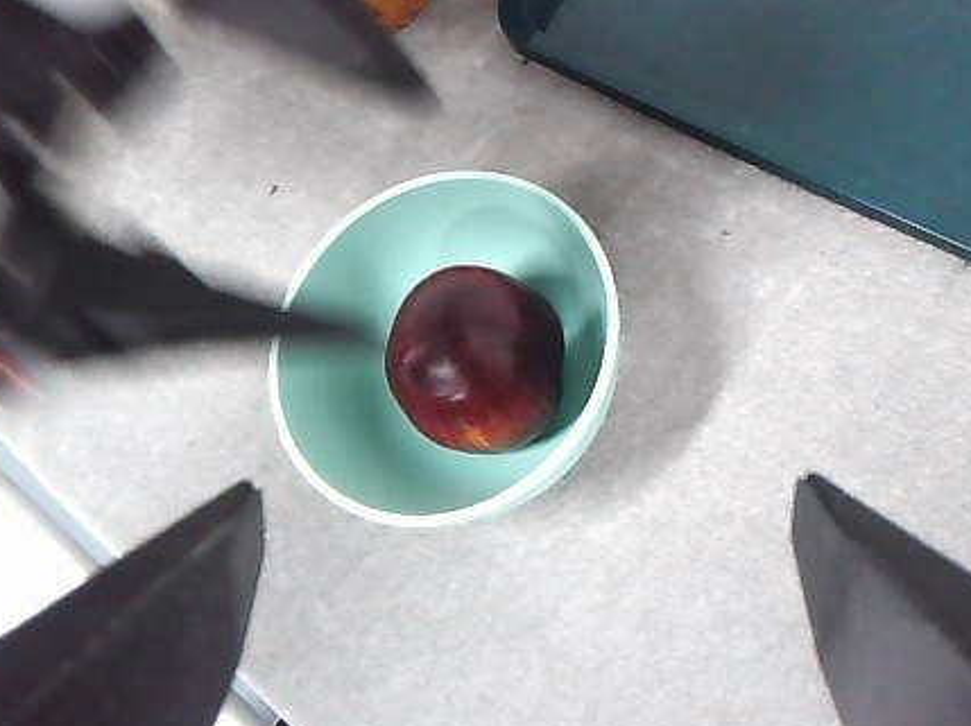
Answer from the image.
Question: Say the bowl at (324, 408) is blown leftward. Does it drift toward the middle or the edge of the image?
Answer: the edge

Question: Is the pixel column number of the bowl at (324, 408) lower than that of the image's centre column?
Answer: yes

